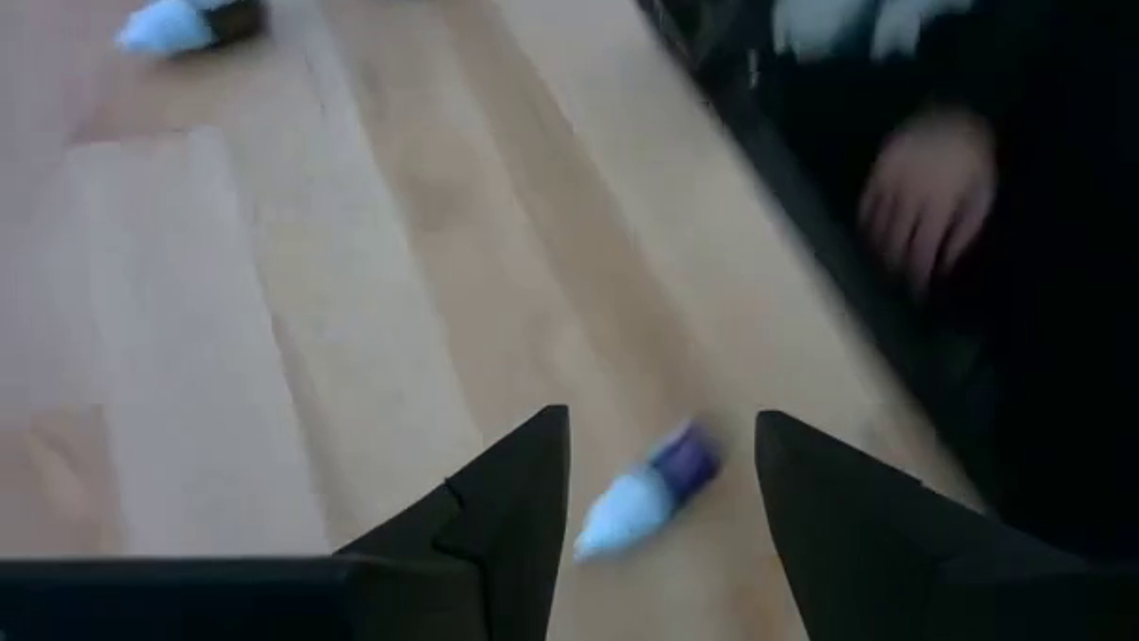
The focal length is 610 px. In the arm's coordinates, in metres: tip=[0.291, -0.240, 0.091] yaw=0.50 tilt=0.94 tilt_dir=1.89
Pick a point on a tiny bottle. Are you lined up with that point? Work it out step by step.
Tiny bottle: pixel (643, 491)
Where the gripper would land if lowered vertically: (587, 527)
Gap right in the picture ≈ 0.015 m
Gap up in the picture ≈ 0.009 m
Picture right, in the arm's axes = (cos(yaw), sin(yaw)) = (cos(0.50), sin(0.50)) = (0.878, 0.479)
Picture up, in the arm's axes = (-sin(yaw), cos(yaw)) = (-0.479, 0.878)
Move = gap right · picture right + gap up · picture up = 0.015 · (0.878, 0.479) + 0.009 · (-0.479, 0.878) = (0.009, 0.015) m
New position = tip + move = (0.291, -0.240) + (0.009, 0.015) = (0.300, -0.225) m
Length of the move = √(0.009² + 0.015²) = 0.017 m
Lined up (within 0.02 m)? 0.017 < 0.02, so yes
